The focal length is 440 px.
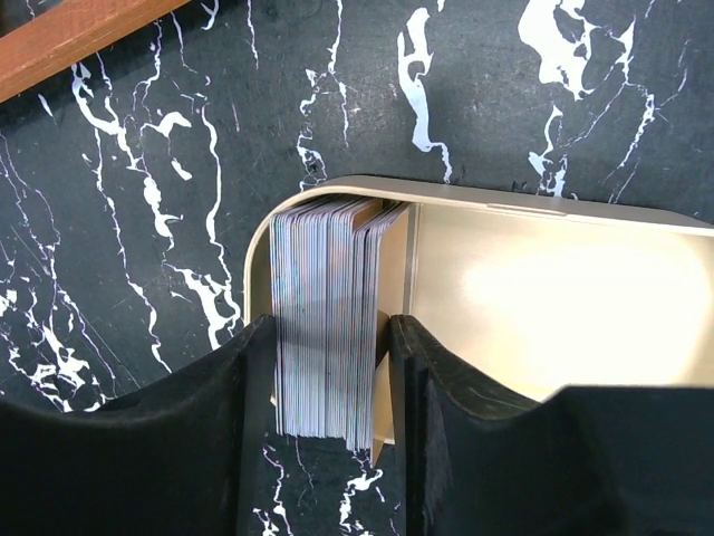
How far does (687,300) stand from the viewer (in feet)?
0.581

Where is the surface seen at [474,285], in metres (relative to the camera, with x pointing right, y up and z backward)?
(0.051, -0.006, -0.191)

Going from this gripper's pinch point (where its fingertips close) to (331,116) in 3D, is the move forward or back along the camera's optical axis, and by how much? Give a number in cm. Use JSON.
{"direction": "forward", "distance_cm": 3.2}

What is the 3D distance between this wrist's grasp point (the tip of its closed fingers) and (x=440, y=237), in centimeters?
6.6

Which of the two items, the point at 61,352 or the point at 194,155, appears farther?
the point at 61,352

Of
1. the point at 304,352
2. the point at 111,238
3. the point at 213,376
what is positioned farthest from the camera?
the point at 111,238

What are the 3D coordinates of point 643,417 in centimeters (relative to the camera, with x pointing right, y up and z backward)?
(2.2, -1.1, -3.3)

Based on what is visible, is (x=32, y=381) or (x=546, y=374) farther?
(x=32, y=381)

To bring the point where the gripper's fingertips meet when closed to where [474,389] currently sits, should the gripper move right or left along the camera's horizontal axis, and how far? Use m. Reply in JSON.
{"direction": "right", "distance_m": 0.030}

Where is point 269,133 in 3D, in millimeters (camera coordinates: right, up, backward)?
(-38, 59, -187)

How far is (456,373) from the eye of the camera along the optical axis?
9.0 centimetres

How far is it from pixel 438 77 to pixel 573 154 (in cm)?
6.1

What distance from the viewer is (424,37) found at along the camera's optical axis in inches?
6.55

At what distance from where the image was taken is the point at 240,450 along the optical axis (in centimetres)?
8.4

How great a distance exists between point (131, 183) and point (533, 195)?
0.178 m

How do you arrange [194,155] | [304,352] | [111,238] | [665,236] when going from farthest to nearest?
1. [111,238]
2. [194,155]
3. [665,236]
4. [304,352]

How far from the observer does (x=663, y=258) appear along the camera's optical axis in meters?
0.174

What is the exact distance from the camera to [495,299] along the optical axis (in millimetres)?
192

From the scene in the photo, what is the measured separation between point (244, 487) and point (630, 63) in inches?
7.31

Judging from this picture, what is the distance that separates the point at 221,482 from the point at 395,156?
0.469ft

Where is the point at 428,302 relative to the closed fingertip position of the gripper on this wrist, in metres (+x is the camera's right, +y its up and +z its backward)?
(0.040, 0.003, -0.048)

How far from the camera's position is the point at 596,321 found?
18.7 centimetres

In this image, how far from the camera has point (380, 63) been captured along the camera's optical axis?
171 mm

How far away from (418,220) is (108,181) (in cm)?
14.6

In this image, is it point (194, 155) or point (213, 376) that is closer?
point (213, 376)

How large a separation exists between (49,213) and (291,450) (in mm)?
175

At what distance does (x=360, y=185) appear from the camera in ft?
0.495
